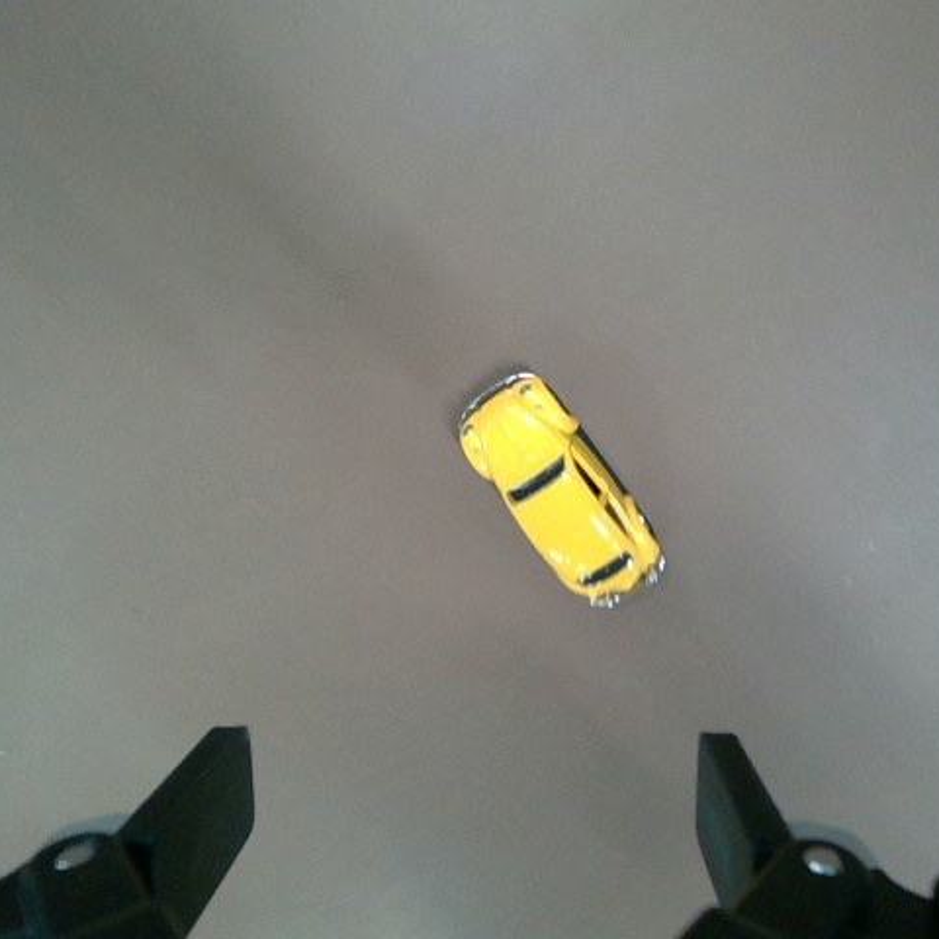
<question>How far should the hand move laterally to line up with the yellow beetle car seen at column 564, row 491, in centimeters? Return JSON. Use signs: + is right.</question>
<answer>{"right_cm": 2.6}</answer>
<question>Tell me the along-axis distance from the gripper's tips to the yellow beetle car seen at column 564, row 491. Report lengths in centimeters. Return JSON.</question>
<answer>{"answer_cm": 15.4}</answer>
